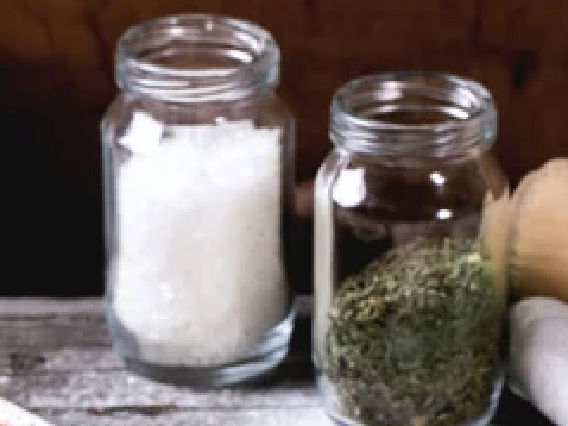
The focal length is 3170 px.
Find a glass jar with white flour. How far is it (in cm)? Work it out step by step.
Position in the image: (198, 201)
Opposite edges: (193, 15), (198, 381)
Span in the image = √((198 - 193)² + (381 - 15)²) = 366 px
Real span ≈ 11.7 cm
Distance from the camera = focal length × real span / span in the image = 3170 × 11.7 / 366 = 101.3 cm
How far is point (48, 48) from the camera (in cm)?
117.6
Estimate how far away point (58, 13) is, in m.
1.169
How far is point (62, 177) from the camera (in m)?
1.197
